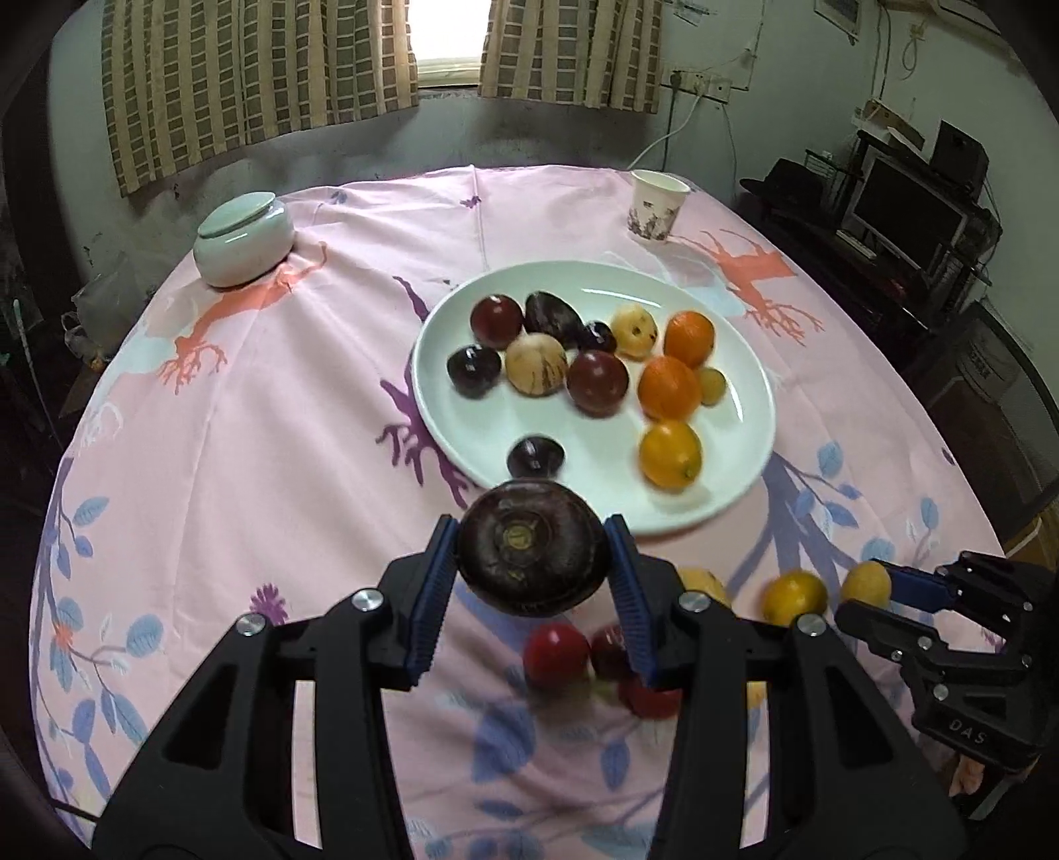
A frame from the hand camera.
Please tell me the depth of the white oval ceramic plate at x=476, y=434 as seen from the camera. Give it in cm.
24.9 centimetres
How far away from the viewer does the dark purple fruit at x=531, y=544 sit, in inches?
4.1 inches
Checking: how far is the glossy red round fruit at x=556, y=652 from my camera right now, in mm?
159 millimetres
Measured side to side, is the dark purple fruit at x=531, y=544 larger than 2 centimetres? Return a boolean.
True
